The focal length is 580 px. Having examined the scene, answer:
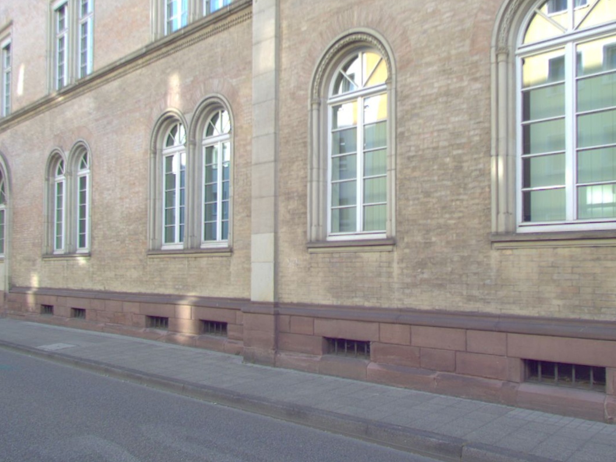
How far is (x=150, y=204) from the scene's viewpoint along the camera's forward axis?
12.0m

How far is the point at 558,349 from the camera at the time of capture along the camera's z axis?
19.1 feet

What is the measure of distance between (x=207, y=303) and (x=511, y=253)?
5832 mm

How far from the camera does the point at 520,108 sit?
21.6 ft

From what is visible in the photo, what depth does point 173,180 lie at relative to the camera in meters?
12.4

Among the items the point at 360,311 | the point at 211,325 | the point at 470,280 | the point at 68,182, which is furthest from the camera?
the point at 68,182

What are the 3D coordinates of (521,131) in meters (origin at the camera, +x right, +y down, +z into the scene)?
(2.39, -1.08, 6.56)

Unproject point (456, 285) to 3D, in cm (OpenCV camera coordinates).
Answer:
(172, 62, 674)

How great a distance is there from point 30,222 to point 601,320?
1515 centimetres

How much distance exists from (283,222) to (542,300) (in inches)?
158

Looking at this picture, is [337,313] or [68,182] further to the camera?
[68,182]

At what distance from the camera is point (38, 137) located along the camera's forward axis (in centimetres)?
1627

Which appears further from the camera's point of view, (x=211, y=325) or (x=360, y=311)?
(x=211, y=325)

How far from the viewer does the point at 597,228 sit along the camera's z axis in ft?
19.0

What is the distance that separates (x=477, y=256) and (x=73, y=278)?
11.0m

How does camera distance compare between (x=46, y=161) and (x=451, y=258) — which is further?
(x=46, y=161)

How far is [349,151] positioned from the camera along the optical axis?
27.3 feet

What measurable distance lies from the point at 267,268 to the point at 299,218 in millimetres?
938

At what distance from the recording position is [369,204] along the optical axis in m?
8.01

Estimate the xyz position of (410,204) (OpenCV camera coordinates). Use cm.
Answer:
(128, -31, 727)

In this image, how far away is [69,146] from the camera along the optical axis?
14.9m

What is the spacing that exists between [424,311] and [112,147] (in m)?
8.97

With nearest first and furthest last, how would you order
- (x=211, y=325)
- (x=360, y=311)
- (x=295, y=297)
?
(x=360, y=311) < (x=295, y=297) < (x=211, y=325)
